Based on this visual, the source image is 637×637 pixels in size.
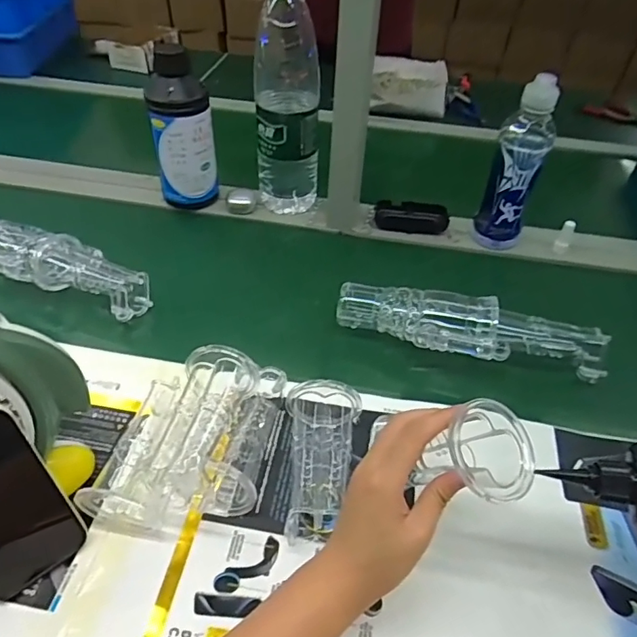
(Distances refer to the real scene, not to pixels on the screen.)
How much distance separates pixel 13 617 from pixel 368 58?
0.662 meters

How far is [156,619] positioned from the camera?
1.295ft

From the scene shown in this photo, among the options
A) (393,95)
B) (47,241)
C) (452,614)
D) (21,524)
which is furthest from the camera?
(393,95)

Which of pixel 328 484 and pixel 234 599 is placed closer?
pixel 234 599

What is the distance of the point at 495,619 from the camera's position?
39.7 cm

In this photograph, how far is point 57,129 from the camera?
1.315m

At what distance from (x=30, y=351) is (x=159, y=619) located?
0.228 meters

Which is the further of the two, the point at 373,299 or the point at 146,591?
the point at 373,299

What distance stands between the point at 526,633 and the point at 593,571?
0.283ft

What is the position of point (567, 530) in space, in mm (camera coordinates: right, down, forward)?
(221, 188, 455)

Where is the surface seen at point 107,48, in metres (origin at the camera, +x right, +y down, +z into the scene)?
(-0.493, -0.631, 1.200)

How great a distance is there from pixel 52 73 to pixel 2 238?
0.753 m

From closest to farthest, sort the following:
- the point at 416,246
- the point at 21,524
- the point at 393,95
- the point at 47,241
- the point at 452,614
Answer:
the point at 452,614 < the point at 21,524 < the point at 47,241 < the point at 416,246 < the point at 393,95

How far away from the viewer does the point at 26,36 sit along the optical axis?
1115 mm

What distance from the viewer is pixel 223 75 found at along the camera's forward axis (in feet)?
3.957

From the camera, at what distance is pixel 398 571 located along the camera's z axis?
13.21 inches

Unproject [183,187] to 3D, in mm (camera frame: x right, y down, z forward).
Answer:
(-201, -196, 769)

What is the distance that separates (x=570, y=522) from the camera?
1.511ft

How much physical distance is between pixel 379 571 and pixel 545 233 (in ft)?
2.004

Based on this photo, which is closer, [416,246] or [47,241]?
[47,241]

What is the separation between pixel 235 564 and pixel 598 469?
286mm

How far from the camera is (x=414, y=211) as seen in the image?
2.658 feet

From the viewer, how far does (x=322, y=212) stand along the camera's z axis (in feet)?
2.633
